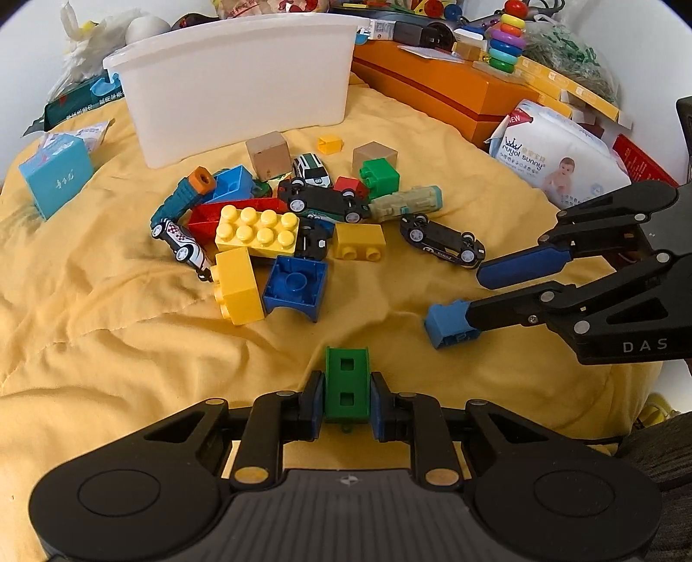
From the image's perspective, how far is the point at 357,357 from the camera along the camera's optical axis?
0.528 ft

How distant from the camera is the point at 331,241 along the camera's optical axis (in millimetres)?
216

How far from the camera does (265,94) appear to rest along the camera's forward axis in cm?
27.4

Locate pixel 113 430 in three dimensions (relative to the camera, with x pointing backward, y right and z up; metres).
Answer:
(-0.128, -0.122, -0.064)

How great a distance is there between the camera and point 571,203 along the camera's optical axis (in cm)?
28.5

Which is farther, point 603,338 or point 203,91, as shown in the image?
point 203,91

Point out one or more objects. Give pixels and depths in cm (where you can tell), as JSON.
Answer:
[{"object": "light blue brick", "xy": [448, 324], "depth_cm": 17.6}, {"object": "white bin", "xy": [236, 87], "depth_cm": 25.1}, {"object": "wipes pack", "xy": [558, 156], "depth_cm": 26.3}, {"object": "blue carton", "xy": [56, 173]}, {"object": "orange box", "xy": [433, 91], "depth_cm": 35.8}]

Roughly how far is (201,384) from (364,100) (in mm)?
423

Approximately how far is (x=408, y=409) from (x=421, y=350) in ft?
0.257

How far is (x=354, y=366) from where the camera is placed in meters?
0.157

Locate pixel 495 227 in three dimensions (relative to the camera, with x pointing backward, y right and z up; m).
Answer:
(-0.247, 0.127, 0.068)

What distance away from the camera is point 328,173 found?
0.280 m

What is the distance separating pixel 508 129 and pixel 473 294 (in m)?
0.220

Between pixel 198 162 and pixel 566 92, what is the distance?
19.42 inches

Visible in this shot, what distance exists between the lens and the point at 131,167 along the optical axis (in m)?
0.273

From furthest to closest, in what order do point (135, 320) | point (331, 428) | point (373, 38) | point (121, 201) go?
point (373, 38) > point (121, 201) > point (135, 320) > point (331, 428)

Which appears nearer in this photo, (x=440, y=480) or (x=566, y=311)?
(x=440, y=480)

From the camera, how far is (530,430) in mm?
73
